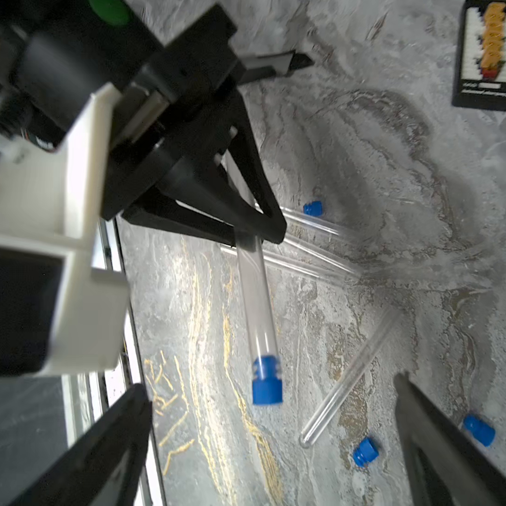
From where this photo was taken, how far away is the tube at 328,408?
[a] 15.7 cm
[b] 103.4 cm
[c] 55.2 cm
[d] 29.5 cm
d
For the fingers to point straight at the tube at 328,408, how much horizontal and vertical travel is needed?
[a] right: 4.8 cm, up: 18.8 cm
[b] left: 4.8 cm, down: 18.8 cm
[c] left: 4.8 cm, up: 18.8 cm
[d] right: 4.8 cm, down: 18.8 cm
d
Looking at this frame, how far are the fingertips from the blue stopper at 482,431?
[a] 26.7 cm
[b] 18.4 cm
a
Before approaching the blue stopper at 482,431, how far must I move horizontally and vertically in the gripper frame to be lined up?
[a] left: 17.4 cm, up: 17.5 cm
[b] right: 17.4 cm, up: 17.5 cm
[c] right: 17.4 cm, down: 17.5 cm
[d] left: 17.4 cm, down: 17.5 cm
c
